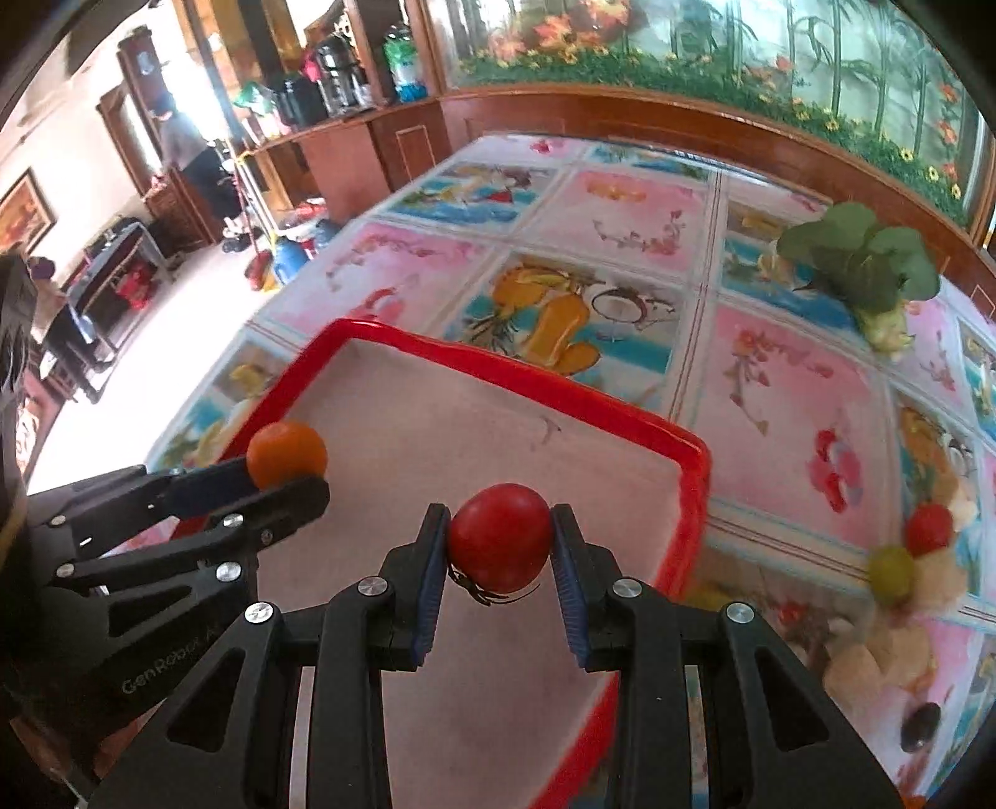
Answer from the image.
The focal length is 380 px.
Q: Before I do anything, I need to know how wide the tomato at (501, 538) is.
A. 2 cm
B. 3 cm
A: B
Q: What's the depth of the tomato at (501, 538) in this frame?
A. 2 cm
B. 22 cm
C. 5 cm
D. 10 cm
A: D
